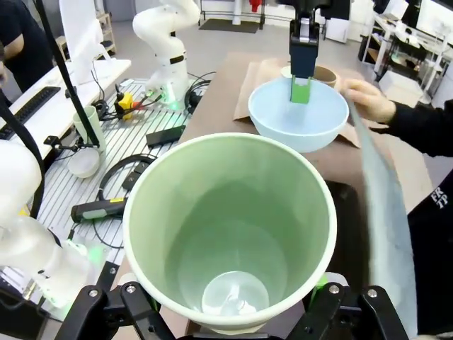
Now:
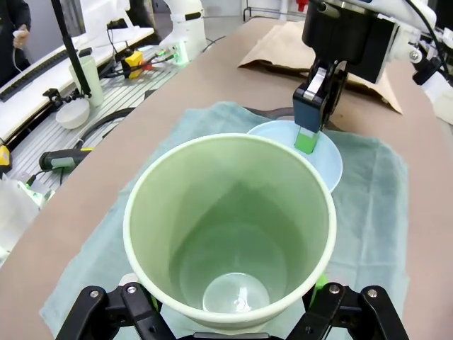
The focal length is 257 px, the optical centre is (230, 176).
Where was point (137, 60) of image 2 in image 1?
[129, 102]
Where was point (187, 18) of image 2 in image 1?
[171, 62]
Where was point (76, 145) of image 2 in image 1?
[98, 194]
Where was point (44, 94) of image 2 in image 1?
[45, 142]
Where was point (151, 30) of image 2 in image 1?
[129, 62]
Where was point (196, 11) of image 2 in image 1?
[179, 55]
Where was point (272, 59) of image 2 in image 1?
hidden
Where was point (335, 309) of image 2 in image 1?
on the gripper
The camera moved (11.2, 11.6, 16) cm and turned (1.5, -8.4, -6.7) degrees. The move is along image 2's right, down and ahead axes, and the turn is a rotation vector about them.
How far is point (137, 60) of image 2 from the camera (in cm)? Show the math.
Same point in image 1: (129, 102)
Lens distortion: too large to triangulate
Estimated depth ≈ 80.4 cm
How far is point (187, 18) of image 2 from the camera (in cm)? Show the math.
Same point in image 1: (171, 62)
Lens distortion: too large to triangulate
Estimated depth ≈ 74.5 cm
